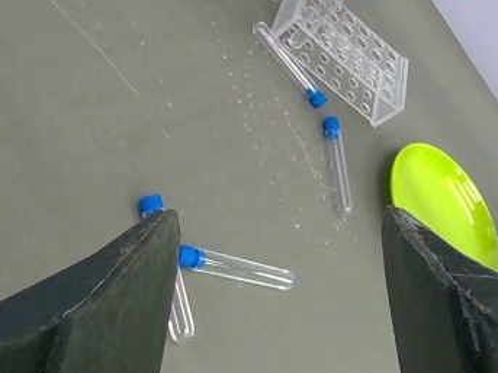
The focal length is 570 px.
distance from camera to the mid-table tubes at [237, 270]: 358 millimeters
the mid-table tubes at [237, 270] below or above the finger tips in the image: below
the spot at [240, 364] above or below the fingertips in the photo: below
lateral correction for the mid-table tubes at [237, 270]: left
